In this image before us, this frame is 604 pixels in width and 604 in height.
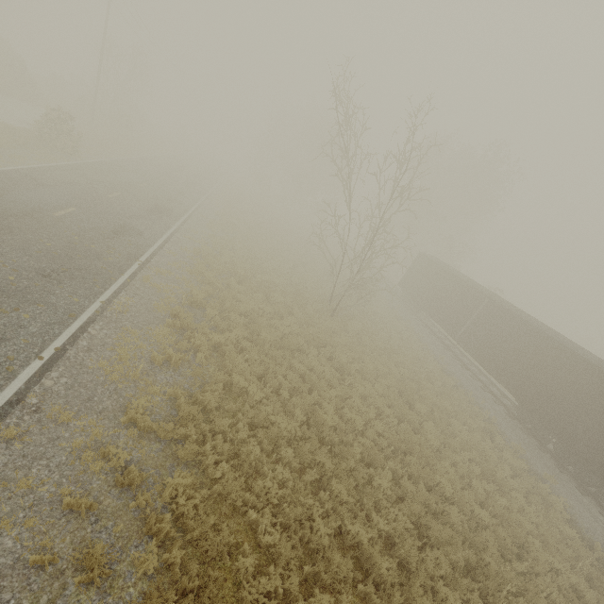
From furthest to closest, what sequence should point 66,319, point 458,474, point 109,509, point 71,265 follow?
point 458,474
point 71,265
point 66,319
point 109,509

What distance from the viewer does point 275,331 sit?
12383 mm

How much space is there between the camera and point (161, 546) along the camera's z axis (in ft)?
17.1

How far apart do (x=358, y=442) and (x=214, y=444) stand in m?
5.06

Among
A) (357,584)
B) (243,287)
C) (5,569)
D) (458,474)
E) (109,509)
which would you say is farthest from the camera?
(243,287)

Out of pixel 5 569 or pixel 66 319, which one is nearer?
pixel 5 569

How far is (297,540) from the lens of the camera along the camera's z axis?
6.30 meters

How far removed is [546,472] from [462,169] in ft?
109

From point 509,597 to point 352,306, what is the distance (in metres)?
12.4

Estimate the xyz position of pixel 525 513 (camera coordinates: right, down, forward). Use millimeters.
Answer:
(7951, 7547, 10758)

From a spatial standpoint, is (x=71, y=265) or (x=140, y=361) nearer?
(x=140, y=361)

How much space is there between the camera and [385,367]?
1466 cm

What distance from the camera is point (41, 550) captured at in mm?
4453

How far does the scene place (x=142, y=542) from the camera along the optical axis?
5.10 metres

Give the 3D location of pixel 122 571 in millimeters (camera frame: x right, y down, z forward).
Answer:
(-2788, 4179, 4684)

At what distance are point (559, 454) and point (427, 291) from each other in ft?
45.1

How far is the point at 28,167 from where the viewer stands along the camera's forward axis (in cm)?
1526

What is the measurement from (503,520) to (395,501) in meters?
4.08

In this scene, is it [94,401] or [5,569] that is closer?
[5,569]

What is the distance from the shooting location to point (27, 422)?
5.77m
